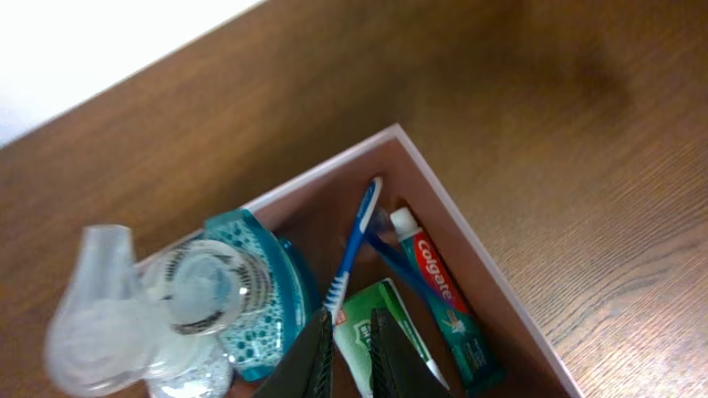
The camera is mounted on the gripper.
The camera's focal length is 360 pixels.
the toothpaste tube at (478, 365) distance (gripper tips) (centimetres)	21
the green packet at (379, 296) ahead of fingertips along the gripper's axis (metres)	0.13
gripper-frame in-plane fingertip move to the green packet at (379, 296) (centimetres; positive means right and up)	(2, -10)
